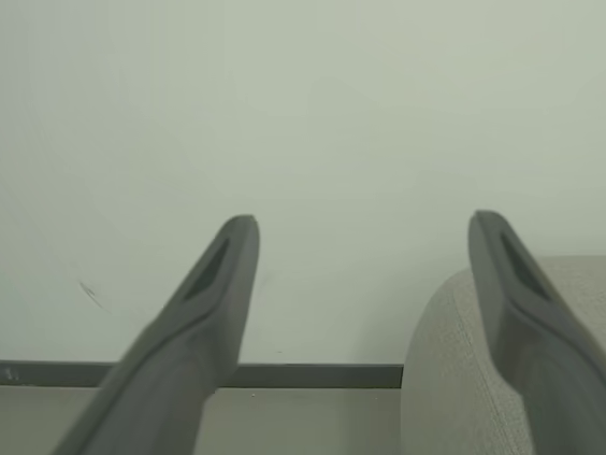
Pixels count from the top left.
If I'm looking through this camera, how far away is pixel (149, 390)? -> 0.073 m.
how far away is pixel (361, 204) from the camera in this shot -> 0.773 m.
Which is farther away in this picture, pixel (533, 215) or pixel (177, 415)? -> Pixel (533, 215).
